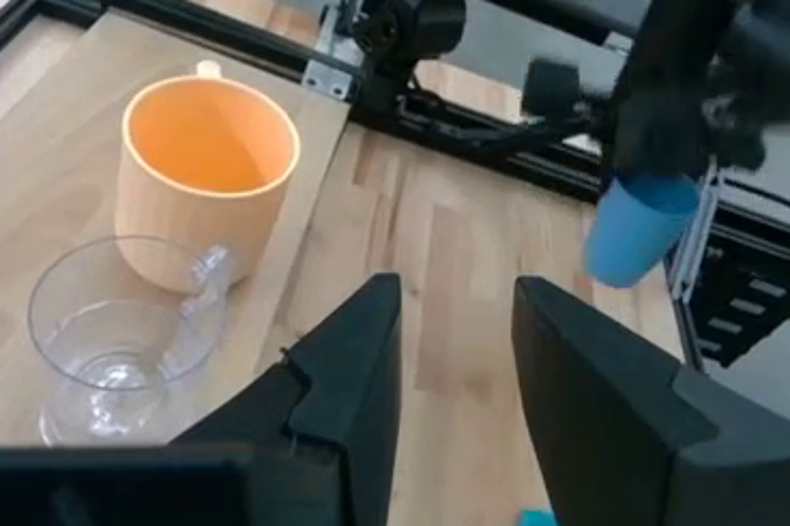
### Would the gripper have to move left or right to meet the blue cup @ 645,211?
Hmm, right.

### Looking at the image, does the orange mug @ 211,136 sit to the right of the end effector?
nope

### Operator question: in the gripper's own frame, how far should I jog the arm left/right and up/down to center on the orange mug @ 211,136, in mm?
The gripper should go 111 millimeters left and 49 millimeters down.

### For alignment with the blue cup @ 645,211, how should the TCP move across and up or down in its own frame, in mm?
Aligning the claw with the blue cup @ 645,211 in the tool frame takes 169 millimeters right and 136 millimeters down.

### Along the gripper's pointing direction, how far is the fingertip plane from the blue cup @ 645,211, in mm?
372 millimeters forward.

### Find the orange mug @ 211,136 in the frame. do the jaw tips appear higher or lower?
The jaw tips are lower in the frame.

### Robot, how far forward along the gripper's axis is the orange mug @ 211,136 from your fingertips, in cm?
26.4 centimeters ahead.

